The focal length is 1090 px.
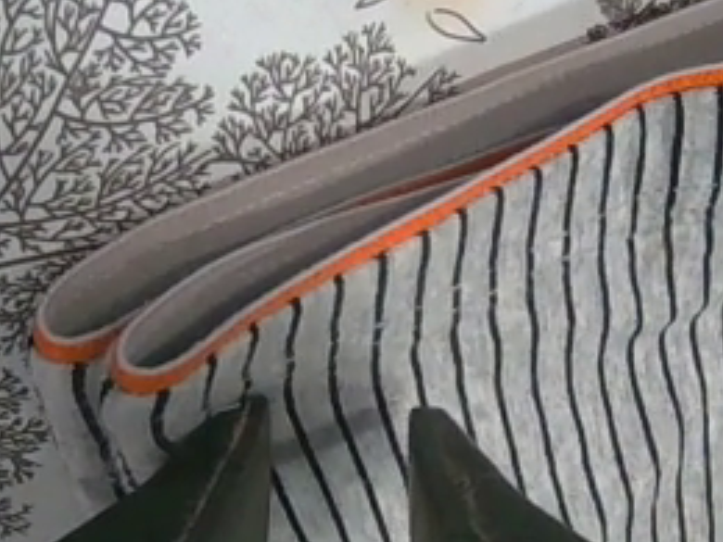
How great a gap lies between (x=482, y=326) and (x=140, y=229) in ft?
0.166

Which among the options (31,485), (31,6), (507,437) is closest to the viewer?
(31,6)

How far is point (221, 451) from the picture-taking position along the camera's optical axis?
0.393 ft

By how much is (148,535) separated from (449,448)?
0.039 meters

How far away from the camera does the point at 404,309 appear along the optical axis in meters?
0.146

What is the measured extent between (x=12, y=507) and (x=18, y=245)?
0.037 meters

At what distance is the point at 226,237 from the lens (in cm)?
13.8

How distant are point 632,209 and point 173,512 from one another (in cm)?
8.7

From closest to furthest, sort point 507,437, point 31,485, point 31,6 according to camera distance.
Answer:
point 31,6 → point 31,485 → point 507,437

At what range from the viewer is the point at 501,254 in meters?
0.151

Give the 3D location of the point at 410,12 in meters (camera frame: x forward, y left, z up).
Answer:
(0.139, -0.006, 0.033)

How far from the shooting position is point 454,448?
12.2 cm

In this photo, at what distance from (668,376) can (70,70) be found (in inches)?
4.25

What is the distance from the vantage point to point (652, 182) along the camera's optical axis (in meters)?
0.159

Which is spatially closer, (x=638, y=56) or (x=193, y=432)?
(x=193, y=432)

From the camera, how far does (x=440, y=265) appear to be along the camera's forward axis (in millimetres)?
145

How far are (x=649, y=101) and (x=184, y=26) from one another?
0.066m

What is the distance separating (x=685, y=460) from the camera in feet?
0.624

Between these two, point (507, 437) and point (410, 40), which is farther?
point (507, 437)

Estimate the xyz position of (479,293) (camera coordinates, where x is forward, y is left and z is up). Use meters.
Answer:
(0.151, -0.016, -0.003)

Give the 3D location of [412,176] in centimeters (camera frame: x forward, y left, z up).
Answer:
(14.5, -0.7, 1.2)

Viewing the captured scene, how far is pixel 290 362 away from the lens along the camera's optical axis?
0.140 m
